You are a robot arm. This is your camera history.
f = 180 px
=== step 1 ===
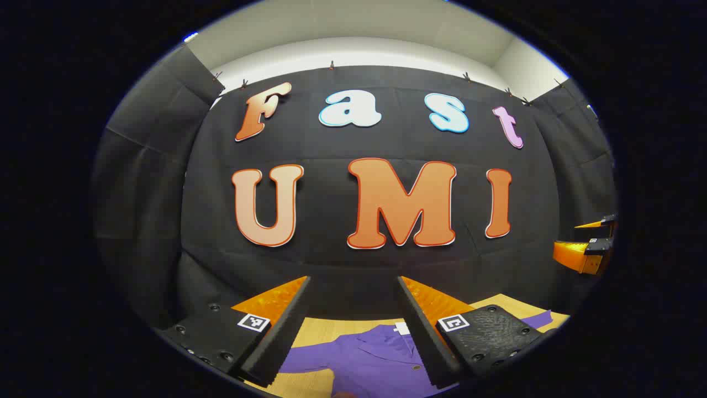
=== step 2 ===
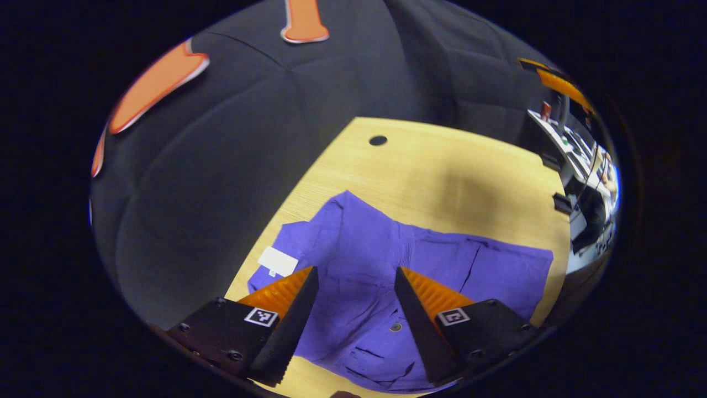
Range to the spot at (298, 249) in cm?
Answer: 34.4cm.
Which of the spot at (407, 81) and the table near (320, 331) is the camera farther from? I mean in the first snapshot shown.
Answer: The spot at (407, 81).
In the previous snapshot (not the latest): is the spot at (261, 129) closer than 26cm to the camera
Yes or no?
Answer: No.
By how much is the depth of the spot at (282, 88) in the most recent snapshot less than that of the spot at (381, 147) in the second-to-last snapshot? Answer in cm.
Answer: 32.2cm.
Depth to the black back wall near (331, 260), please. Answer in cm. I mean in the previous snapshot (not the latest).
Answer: 57.5cm.
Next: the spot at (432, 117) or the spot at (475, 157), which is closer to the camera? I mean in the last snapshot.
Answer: The spot at (475, 157).
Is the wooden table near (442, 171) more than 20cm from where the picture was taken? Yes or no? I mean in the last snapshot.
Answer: Yes.
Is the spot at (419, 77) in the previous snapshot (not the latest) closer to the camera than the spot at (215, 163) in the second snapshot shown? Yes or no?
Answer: No.
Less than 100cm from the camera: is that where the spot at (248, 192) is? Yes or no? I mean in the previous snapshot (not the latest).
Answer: Yes.
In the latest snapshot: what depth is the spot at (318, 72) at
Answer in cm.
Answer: 32.6cm.
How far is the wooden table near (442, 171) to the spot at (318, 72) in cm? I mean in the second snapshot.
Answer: 42.7cm.
